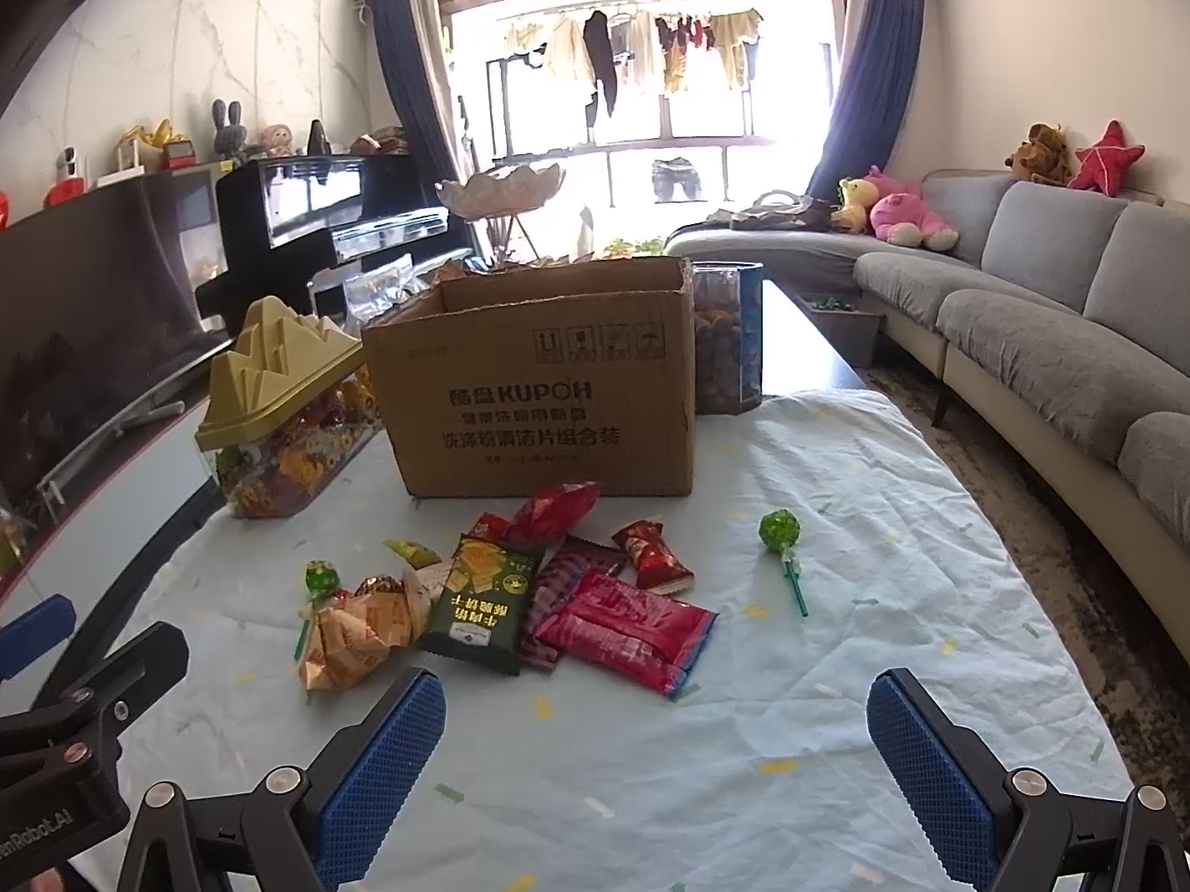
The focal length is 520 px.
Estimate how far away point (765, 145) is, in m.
3.142
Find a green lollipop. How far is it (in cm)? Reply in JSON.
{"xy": [781, 527], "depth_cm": 30.6}
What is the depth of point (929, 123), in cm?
194.0
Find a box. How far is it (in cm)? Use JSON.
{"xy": [516, 380], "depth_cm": 32.3}
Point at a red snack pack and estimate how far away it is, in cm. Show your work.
Location: (646, 637)
Opposite edges: (567, 600), (697, 657)
Apparent size = √((697 − 567)² + (657 − 600)²) = 142 px
True size ≈ 7.3 cm
Depth = focal length × true size / apparent size = 520 × 7.3 / 142 = 26.7 cm
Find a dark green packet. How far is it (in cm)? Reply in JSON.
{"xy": [479, 614], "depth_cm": 25.3}
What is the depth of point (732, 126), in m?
3.140
